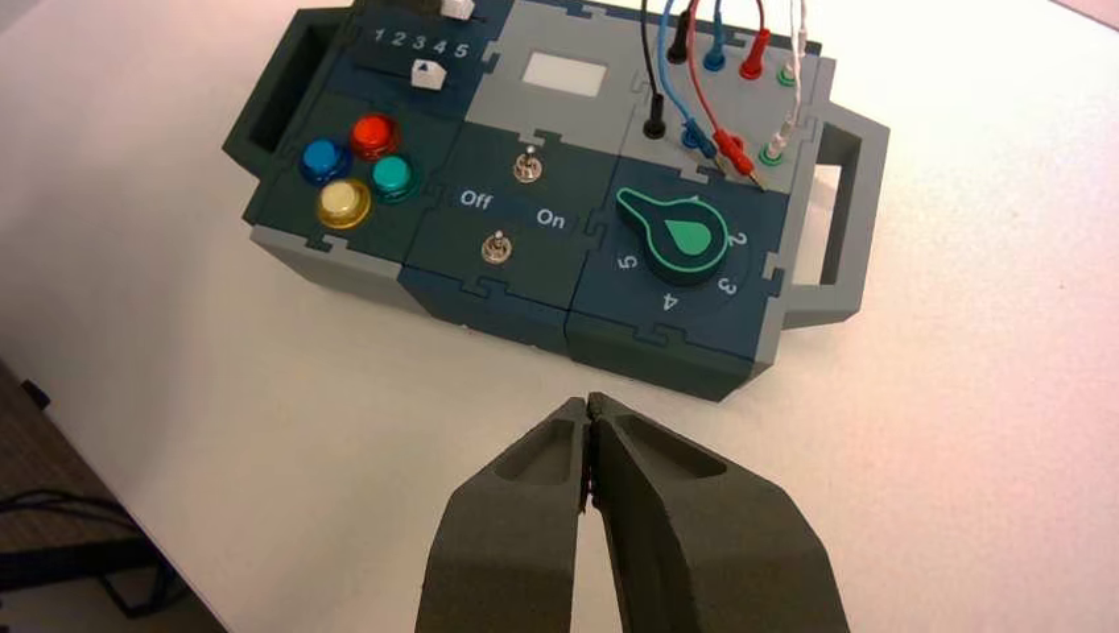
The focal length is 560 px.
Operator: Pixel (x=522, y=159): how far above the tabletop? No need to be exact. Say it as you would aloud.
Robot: Nine centimetres
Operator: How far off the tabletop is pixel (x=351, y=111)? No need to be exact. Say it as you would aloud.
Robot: Nine centimetres
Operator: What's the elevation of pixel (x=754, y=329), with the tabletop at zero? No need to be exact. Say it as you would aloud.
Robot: Nine centimetres
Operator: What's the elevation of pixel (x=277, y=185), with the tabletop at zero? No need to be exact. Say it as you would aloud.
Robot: Nine centimetres
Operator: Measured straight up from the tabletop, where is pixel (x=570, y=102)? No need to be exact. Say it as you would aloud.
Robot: Nine centimetres
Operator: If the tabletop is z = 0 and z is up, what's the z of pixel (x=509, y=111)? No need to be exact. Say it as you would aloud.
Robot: Nine centimetres
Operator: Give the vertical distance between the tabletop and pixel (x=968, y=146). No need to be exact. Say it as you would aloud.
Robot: Zero centimetres
